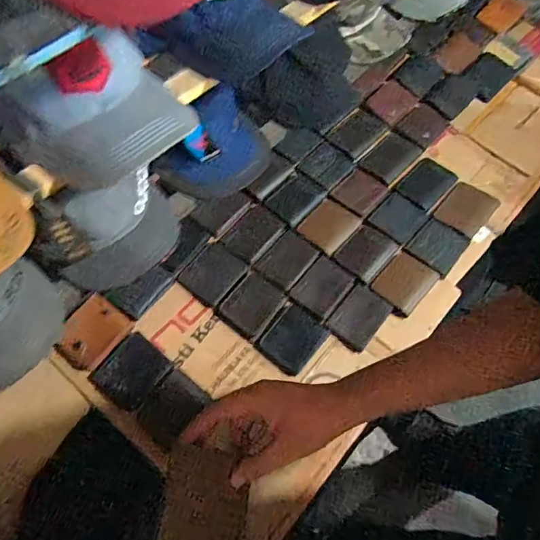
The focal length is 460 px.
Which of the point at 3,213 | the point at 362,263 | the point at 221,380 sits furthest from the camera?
the point at 362,263

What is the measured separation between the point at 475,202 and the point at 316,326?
1.535 feet

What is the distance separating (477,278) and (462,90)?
0.52 meters

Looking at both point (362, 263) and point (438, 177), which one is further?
point (438, 177)

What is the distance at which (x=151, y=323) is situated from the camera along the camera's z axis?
824 millimetres

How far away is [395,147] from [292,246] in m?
0.37

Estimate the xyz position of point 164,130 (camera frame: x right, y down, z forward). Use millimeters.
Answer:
(-108, -141, 462)

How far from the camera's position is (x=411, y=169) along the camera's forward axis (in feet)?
3.43

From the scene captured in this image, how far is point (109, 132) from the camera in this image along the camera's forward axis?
43.8 centimetres

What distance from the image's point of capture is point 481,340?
871 mm

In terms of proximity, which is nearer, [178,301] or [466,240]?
[178,301]

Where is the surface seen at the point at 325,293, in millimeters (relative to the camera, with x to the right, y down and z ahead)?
(104, 44, 882)

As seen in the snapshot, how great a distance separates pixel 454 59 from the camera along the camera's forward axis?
117.5 centimetres

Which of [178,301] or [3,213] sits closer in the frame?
[3,213]

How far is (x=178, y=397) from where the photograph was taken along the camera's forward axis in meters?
0.77

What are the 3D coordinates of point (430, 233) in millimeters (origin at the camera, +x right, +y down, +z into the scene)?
(331, -76, 968)

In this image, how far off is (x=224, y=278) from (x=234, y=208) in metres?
0.14

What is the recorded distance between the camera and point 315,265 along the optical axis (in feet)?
2.96

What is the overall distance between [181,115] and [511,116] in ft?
3.28

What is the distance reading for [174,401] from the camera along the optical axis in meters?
0.77

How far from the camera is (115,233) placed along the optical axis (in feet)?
2.01

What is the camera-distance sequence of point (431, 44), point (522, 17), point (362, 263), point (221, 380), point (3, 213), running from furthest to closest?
point (522, 17) → point (431, 44) → point (362, 263) → point (221, 380) → point (3, 213)

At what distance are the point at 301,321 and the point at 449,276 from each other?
316mm
